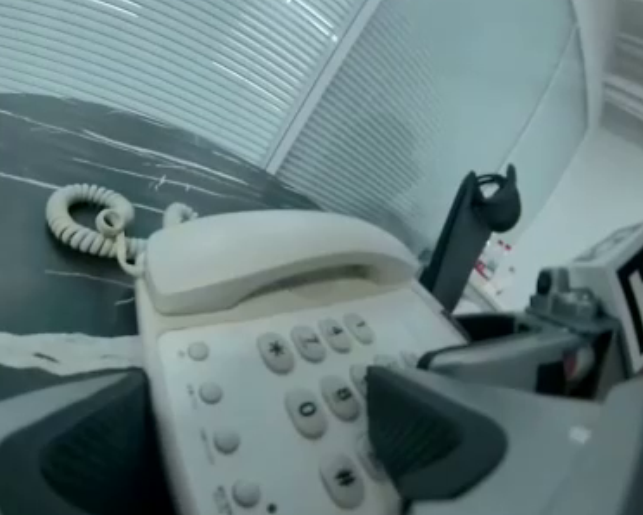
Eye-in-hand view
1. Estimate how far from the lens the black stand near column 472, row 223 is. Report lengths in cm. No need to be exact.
I'd say 99 cm.
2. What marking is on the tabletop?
White, vein-like streaks
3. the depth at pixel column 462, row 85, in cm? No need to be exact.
The depth is 99 cm.
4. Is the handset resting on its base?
Yes, it is.
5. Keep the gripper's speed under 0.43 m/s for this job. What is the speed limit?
0.43 m/s
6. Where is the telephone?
The telephone is on the dark table.
